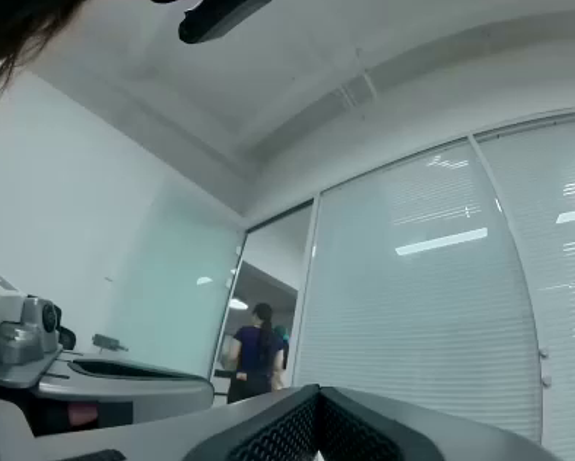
Is the point at (264, 283) located more distant from the camera compared to the point at (254, 108)? (Y/N)
N
Is the point at (207, 91) located more distant from the camera compared to the point at (476, 353)? (Y/N)
Y
Is the point at (345, 323) located more distant from the camera compared to the point at (337, 206)? (Y/N)
N
Find the distance between the point at (337, 206) and the point at (345, 323). [metres]
0.70 m
From this vantage point, how far off is the point at (511, 285)? [metres]
0.49 m
